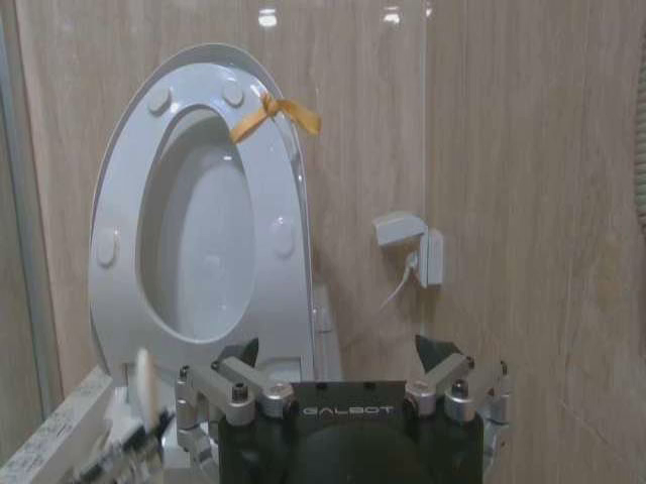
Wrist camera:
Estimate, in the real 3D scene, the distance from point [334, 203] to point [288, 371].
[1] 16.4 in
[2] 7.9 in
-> 1
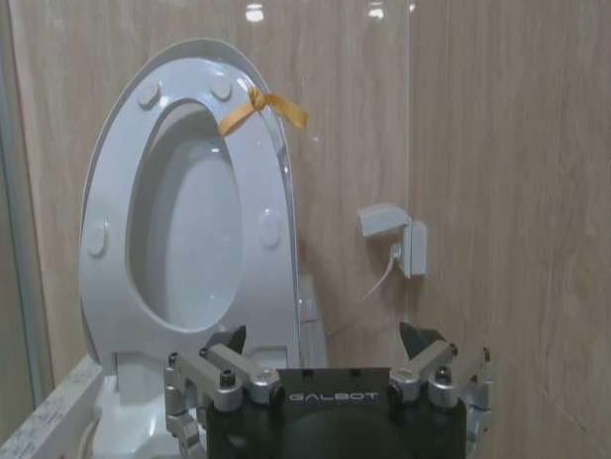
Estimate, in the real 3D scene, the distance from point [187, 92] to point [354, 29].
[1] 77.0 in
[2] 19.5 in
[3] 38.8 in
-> 2
